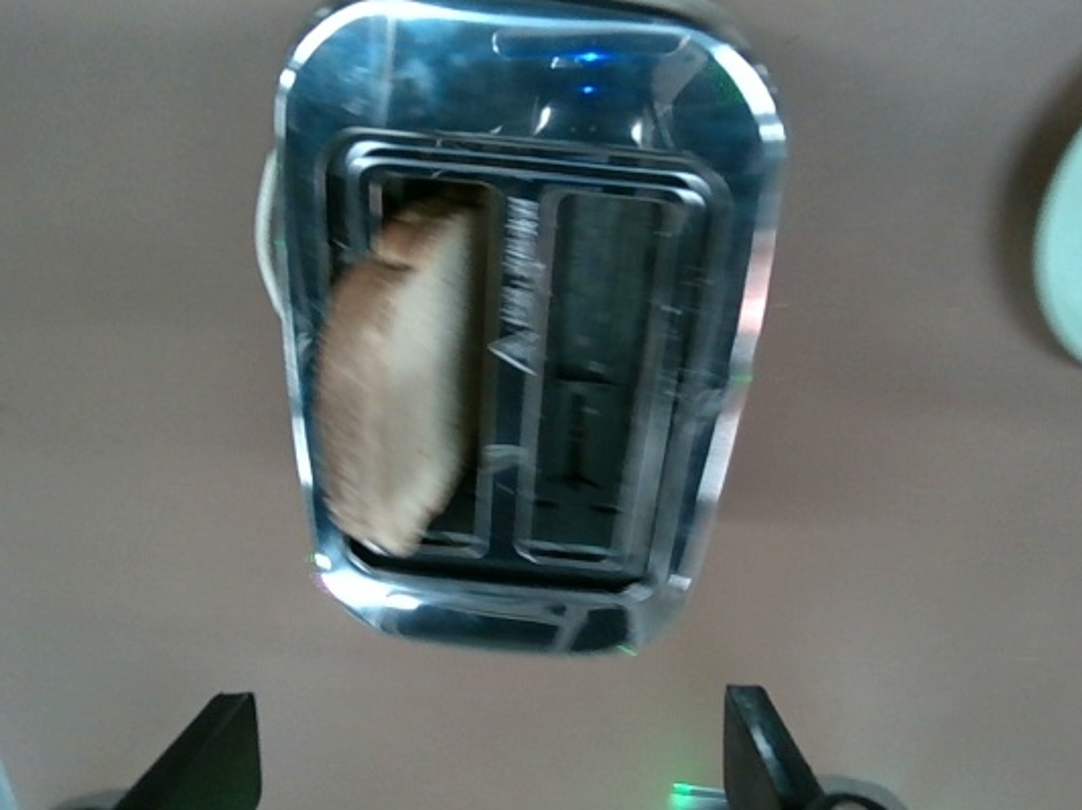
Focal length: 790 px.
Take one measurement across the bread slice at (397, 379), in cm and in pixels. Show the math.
Physical size ~ 10.8 cm
Edge pixels: (389, 552), (405, 212)
Size in pixels = sqrt((405 - 389)**2 + (552 - 212)**2) = 340 px
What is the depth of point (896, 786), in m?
0.623
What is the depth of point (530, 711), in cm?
60.4
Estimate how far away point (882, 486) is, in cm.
48.5
